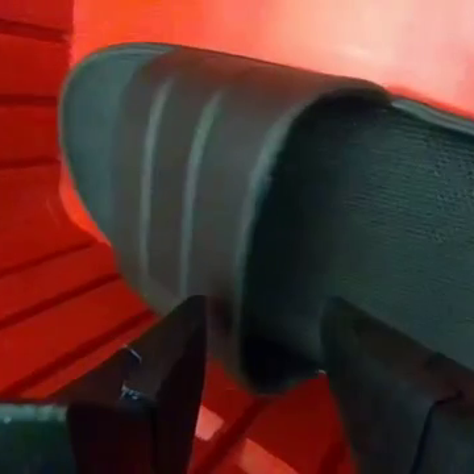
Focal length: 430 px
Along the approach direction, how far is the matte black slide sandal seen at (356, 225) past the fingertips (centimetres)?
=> 2.4
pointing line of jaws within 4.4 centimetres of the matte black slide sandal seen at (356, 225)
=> yes
